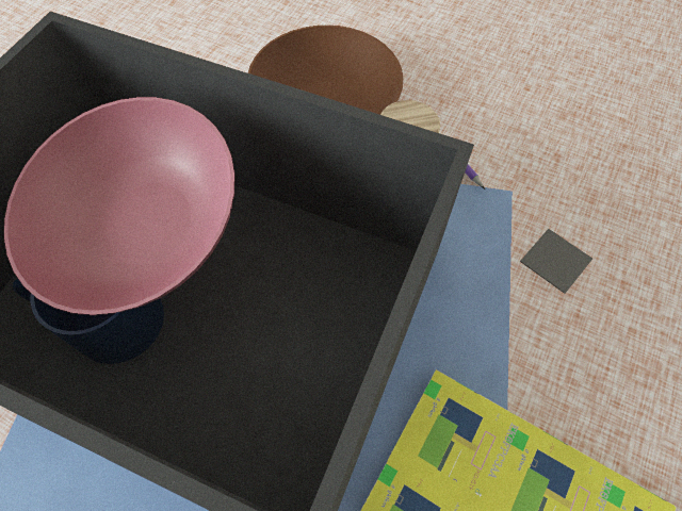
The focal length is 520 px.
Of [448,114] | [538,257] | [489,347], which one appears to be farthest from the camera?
[448,114]

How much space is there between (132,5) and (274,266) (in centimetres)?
48.0

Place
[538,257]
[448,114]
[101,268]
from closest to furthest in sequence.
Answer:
[101,268], [538,257], [448,114]

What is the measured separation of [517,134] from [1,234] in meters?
0.568

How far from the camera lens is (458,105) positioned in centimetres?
64.6

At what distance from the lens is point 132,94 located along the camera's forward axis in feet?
1.681

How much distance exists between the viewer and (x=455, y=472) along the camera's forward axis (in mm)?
434

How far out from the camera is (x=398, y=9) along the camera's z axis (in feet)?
2.414

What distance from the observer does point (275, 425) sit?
458mm

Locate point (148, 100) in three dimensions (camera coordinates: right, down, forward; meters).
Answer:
(-0.163, -0.131, 0.438)

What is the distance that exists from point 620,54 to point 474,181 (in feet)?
1.012

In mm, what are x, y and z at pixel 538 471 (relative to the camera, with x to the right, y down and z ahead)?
(166, 181, 434)

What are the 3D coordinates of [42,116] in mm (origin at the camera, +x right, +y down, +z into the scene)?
(-284, -132, 492)

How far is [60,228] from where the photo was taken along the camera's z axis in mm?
444

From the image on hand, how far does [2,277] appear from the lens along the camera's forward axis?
0.516 metres

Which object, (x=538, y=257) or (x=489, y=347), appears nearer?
(x=489, y=347)

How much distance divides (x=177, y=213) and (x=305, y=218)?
0.152 m

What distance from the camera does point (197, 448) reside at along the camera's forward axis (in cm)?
44.9

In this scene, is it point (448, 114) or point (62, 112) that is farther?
point (448, 114)

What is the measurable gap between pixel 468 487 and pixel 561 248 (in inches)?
10.39

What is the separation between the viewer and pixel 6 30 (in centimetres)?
71.4

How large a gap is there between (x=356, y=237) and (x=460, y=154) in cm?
18.5

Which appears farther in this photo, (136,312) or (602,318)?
(602,318)
